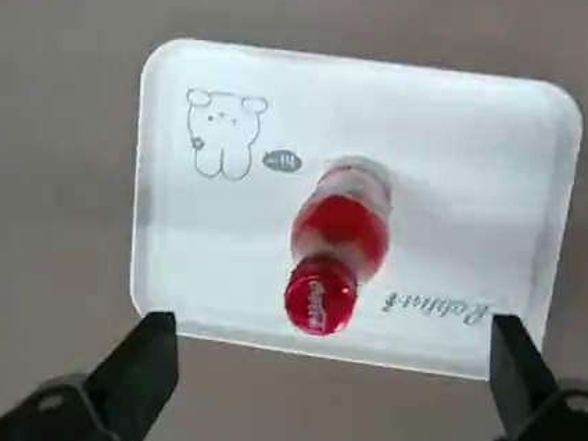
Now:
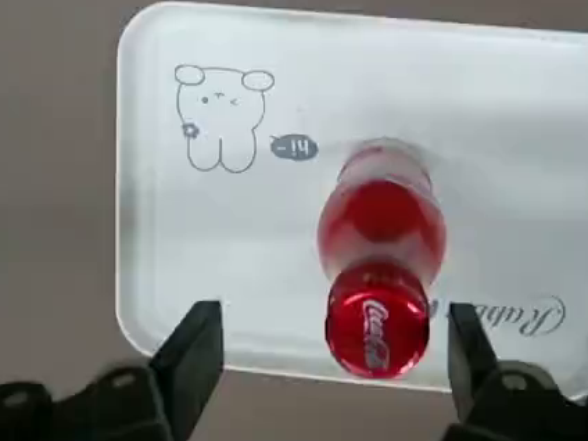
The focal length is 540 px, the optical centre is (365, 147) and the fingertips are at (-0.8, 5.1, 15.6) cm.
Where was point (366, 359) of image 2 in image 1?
[310, 322]
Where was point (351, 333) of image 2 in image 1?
[296, 303]
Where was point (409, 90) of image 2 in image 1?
[379, 119]
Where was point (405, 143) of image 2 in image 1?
[373, 162]
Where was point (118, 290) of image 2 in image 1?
[132, 270]
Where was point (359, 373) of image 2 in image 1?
[305, 332]
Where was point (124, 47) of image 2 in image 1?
[146, 73]
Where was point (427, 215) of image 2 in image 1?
[372, 225]
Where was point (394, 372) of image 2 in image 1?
[329, 331]
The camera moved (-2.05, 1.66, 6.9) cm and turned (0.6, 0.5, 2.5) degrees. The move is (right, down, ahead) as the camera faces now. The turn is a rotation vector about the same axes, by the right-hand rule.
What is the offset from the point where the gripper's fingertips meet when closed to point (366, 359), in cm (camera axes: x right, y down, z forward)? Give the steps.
Match in image 1: (310, 322)
Lens distortion: small
With the camera's turn undone = (310, 322) rotated by (-0.6, -0.5, -2.5) degrees = (313, 331)
Shift in x = 313 − 366 = -53 px
Pixels from centre = 313 − 365 = -52 px
Depth = (focal length × move right − pixels from centre × move ahead) ÷ shift = (540 × (-2.05) − (-52) × 6.9) ÷ (-53) = (-1107 − (-358.8)) ÷ (-53) = -748.2 ÷ (-53) = 14.1 cm
Right of the camera = (x − centre x) × depth ÷ focal length = (366 − 365) × 14.1 ÷ 540 = 0.0 cm
Down from the camera = (y − centre y) × depth ÷ focal length = (359 − 147) × 14.1 ÷ 540 = 5.5 cm
From the fingertips = (right, down, depth) − fingertips = (0.0, 5.5, 14.1) − (-0.8, 5.1, 15.6) = (0.8, 0.4, -1.5) cm
Would the fingertips close on that exact spot? yes
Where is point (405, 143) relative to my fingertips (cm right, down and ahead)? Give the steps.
Match in image 1: (373, 162)
Lens distortion: small
With the camera's turn undone = (373, 162) rotated by (-0.6, -0.5, -2.5) degrees = (369, 167)
Shift in x = 369 − 405 = -36 px
Pixels from centre = 369 − 365 = 4 px
Depth = (focal length × move right − pixels from centre × move ahead) ÷ shift = (540 × (-2.05) − 4 × 6.9) ÷ (-36) = (-1107 − 27.6) ÷ (-36) = -1134.6 ÷ (-36) = 31.5 cm
Right of the camera = (x − centre x) × depth ÷ focal length = (405 − 365) × 31.5 ÷ 540 = 2.3 cm
Down from the camera = (y − centre y) × depth ÷ focal length = (143 − 147) × 31.5 ÷ 540 = -0.2 cm
From the fingertips = (right, down, depth) − fingertips = (2.3, -0.2, 31.5) − (-0.8, 5.1, 15.6) = (3.1, -5.3, 15.9) cm
Would the fingertips close on that exact spot? no
